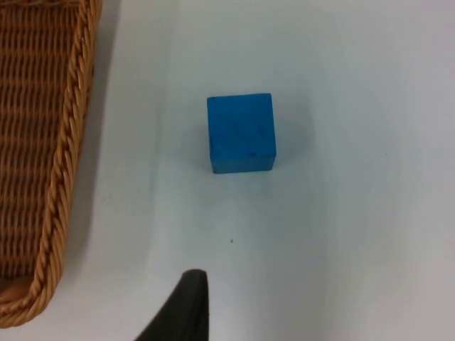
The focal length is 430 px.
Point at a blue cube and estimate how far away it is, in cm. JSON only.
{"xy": [242, 132], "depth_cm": 31.9}
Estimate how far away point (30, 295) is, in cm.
28.2
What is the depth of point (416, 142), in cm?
36.7
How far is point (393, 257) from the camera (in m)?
0.346
